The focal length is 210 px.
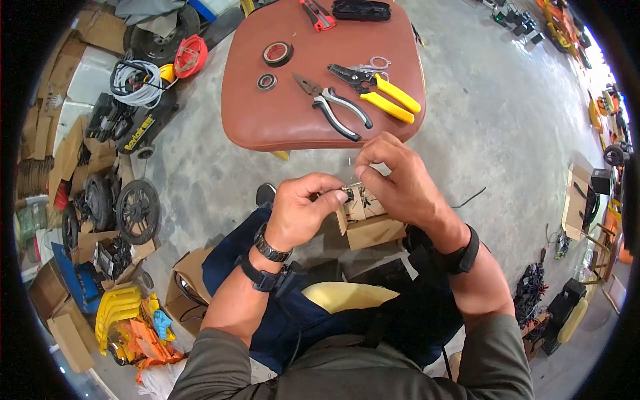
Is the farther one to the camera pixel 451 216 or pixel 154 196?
pixel 154 196

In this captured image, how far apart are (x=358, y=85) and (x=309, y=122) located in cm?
10.0

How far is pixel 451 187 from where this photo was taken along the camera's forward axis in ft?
2.347

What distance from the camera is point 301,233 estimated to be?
25.7 cm

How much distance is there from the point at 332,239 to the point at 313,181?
607mm

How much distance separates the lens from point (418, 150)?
2.333 ft

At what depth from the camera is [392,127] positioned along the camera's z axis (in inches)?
11.78

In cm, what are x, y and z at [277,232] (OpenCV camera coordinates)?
(-6.3, 3.7, 26.2)

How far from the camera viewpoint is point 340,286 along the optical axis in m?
0.567

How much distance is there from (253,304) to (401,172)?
281 millimetres

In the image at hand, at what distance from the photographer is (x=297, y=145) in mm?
332

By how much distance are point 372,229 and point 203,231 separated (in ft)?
2.646

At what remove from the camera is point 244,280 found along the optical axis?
0.276m

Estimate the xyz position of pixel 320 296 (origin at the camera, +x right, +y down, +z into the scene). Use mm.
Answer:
(-14, 256, 525)

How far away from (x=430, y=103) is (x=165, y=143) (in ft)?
4.430

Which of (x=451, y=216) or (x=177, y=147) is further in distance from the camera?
(x=177, y=147)

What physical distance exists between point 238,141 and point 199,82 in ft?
2.867

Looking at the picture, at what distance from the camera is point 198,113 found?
0.824 metres

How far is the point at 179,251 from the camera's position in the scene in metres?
0.946

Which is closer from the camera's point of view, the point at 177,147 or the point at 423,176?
the point at 423,176

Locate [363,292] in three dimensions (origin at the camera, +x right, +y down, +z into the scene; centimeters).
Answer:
(10.7, 25.2, 53.5)
